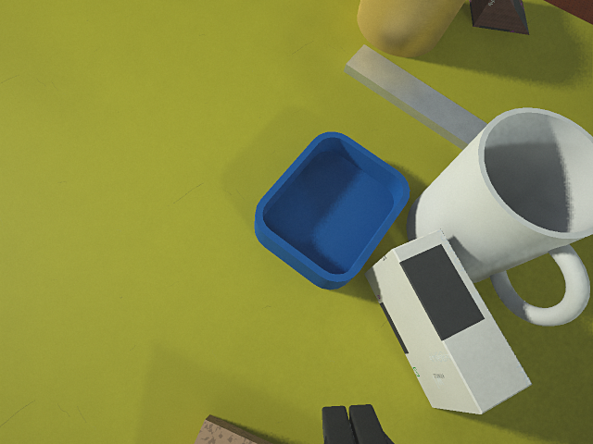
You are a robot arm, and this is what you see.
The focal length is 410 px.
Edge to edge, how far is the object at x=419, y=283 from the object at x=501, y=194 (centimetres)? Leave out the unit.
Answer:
0.7
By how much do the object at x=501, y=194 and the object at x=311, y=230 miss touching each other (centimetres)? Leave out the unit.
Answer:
0.8
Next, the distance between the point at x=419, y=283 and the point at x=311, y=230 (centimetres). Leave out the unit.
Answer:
8.4
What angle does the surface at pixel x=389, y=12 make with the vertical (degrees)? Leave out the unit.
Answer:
3
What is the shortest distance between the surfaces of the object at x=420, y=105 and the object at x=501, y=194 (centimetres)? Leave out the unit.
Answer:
2.9
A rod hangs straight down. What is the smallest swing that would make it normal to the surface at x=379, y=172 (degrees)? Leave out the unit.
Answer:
90
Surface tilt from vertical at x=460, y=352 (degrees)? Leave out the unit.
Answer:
90
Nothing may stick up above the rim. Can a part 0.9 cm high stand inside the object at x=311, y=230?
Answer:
yes
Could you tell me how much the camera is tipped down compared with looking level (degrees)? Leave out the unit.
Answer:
68
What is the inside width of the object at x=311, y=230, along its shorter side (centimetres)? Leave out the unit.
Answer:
6.7
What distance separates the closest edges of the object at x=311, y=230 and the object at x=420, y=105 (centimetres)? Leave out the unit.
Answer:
6.5
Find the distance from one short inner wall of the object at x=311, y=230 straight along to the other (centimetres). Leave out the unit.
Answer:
8.4
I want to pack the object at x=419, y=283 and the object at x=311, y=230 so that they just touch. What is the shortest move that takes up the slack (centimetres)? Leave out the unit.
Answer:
0.5
